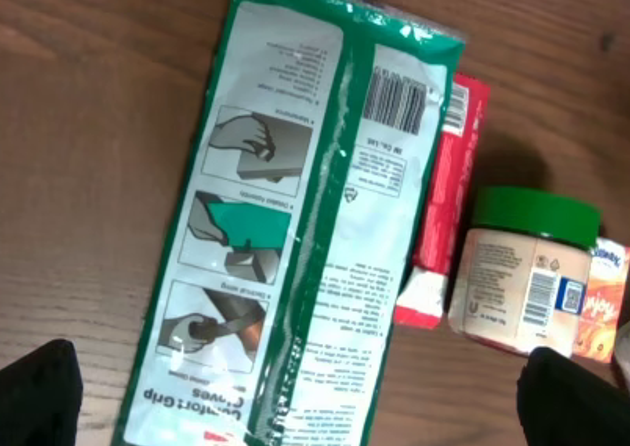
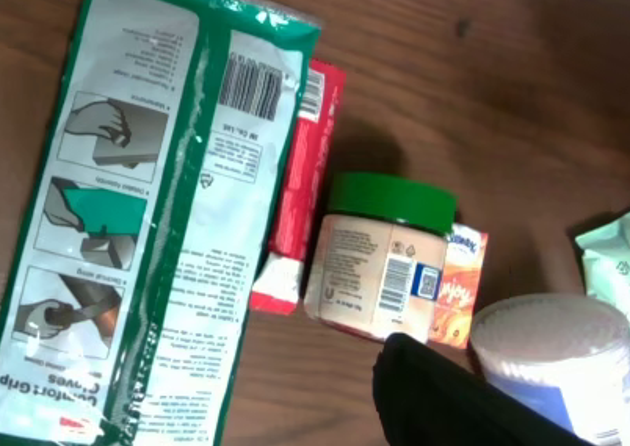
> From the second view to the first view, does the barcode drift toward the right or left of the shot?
right
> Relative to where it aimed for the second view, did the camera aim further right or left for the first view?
left
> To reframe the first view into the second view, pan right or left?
right
